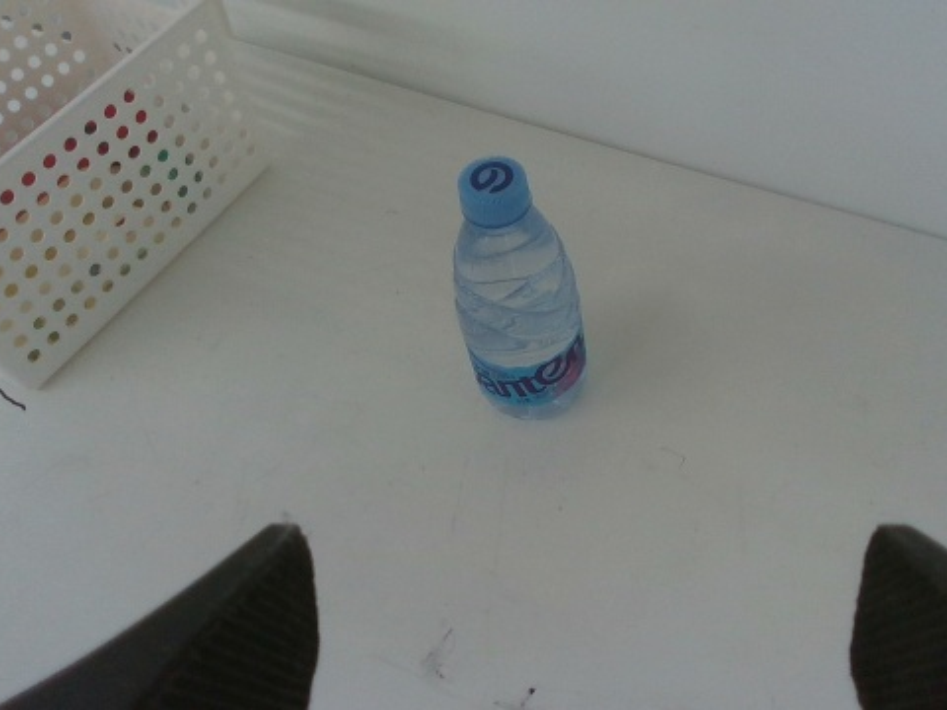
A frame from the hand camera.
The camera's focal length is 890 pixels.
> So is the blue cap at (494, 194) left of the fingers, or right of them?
left
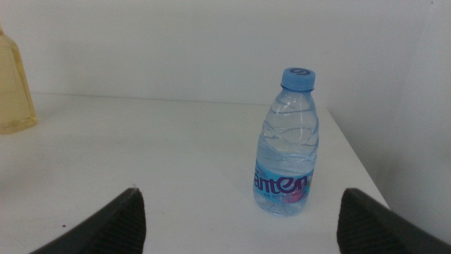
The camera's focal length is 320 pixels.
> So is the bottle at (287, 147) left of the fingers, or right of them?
right
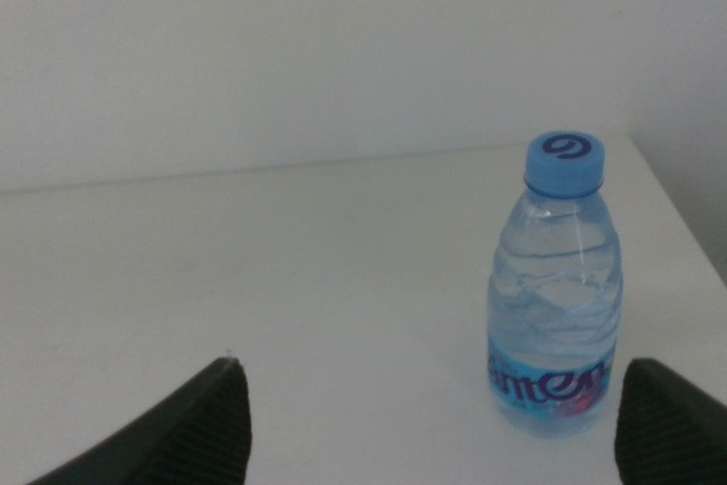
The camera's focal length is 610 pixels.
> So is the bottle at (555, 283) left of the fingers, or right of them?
right
